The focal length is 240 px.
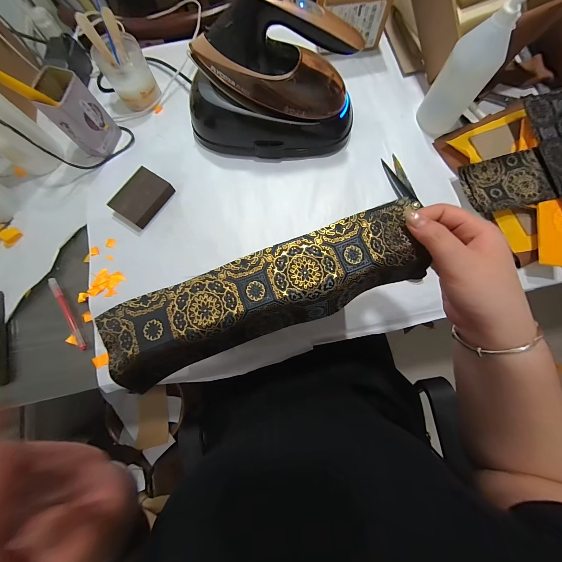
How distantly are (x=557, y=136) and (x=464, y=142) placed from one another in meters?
0.14

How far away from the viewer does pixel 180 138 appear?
0.49m

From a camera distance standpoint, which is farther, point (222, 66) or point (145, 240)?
point (145, 240)

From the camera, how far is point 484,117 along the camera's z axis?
47.4 cm

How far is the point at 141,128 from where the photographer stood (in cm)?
50.2

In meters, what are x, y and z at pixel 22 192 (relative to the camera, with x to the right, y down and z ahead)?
(-0.494, -0.169, 0.467)

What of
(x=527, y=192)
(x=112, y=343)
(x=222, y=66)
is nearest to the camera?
(x=112, y=343)

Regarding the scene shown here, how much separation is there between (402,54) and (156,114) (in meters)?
0.54

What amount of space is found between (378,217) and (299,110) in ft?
0.95

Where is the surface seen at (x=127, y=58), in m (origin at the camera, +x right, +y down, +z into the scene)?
(-0.288, -0.418, 0.457)

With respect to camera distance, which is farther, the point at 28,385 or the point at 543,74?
the point at 543,74

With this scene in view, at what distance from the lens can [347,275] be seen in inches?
8.64

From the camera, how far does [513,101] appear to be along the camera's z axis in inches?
19.11

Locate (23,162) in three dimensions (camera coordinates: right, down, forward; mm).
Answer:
(-475, -219, 450)

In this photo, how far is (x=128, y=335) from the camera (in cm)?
21.1

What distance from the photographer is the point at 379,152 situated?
0.48 meters

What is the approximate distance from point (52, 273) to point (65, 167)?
8.47 inches

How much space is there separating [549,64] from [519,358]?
2.148 feet

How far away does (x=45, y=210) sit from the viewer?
0.47m

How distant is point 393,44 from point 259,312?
2.244ft

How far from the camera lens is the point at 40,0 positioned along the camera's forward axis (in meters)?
0.98

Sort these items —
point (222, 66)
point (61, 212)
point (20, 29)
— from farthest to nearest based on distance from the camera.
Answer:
1. point (20, 29)
2. point (61, 212)
3. point (222, 66)

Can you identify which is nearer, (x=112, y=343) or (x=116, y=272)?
(x=112, y=343)
